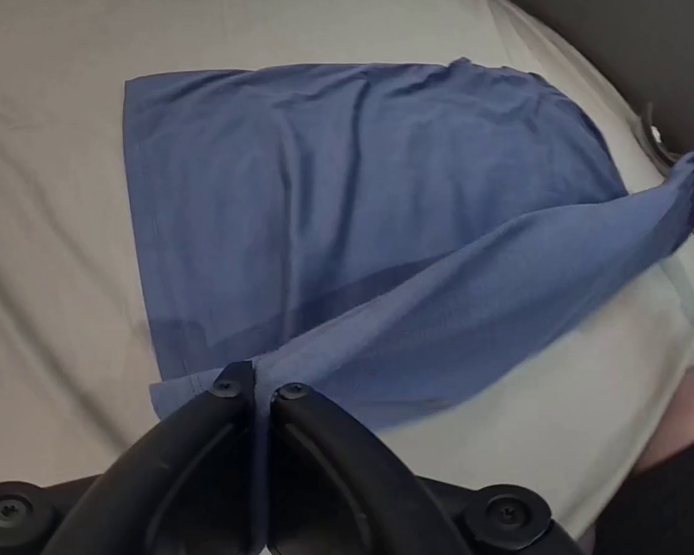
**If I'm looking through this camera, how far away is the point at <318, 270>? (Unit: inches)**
10.3 in

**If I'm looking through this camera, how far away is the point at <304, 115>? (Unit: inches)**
12.9 in

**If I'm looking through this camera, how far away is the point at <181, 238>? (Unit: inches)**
9.5 in

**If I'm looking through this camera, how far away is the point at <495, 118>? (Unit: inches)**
16.5 in

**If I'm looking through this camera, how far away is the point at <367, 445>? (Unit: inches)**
3.0 in

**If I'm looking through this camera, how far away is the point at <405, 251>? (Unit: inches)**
11.5 in

